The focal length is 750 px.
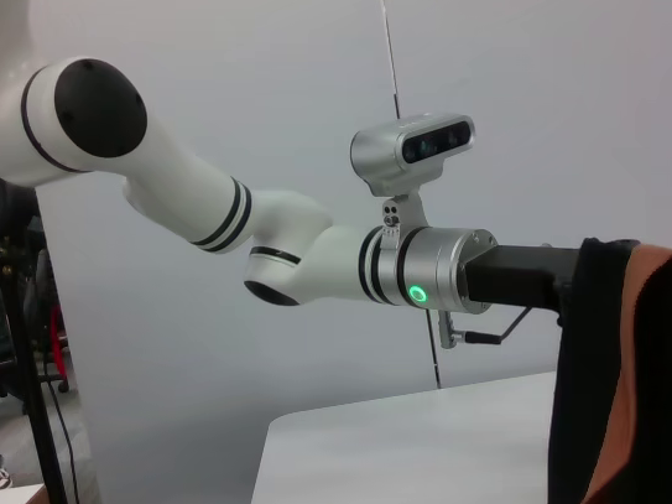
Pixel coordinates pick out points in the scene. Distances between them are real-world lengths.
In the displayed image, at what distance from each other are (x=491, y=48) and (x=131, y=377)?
0.512m

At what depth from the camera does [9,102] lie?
18.47 inches

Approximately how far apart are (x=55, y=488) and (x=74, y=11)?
0.908 metres

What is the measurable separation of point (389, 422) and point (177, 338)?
0.801 ft

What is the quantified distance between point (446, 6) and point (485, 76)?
0.080m

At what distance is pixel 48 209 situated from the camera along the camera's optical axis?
786 mm

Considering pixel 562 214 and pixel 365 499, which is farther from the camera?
pixel 562 214

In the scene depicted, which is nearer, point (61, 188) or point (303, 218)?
point (303, 218)

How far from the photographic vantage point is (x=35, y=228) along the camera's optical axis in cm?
143.0

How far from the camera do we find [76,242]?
0.791 meters

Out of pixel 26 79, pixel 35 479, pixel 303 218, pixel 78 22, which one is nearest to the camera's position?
pixel 26 79

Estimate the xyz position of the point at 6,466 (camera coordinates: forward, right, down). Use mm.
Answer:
(2362, -1024, 667)

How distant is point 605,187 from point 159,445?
1.819 ft

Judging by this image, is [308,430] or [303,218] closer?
[303,218]

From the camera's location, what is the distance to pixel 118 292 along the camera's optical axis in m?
0.799

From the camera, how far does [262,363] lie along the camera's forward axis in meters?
0.812

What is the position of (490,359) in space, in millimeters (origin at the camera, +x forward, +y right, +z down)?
(817, 169, 118)

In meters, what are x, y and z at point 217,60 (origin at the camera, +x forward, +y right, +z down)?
(0.763, -0.120, -0.194)

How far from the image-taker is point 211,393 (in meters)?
0.817

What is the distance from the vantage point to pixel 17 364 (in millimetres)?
1411

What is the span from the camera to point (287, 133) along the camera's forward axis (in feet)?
2.541

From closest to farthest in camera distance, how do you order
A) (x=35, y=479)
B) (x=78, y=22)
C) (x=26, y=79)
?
1. (x=26, y=79)
2. (x=78, y=22)
3. (x=35, y=479)

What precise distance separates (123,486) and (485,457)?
1.366ft
